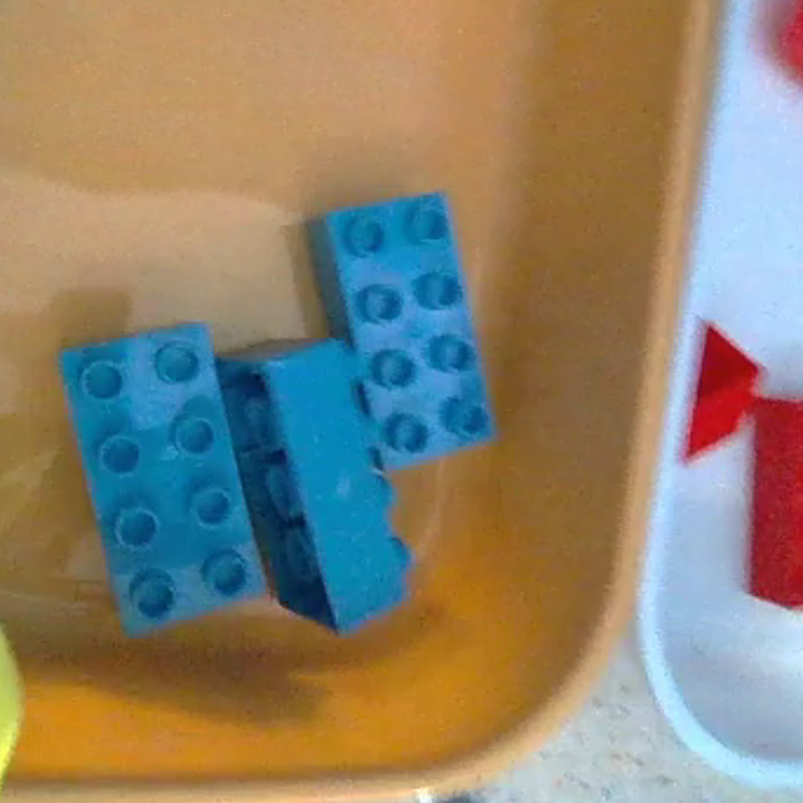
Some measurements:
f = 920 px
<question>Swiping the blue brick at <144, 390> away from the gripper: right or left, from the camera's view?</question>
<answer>left</answer>
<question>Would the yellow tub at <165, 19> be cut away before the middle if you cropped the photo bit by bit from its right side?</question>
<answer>no</answer>
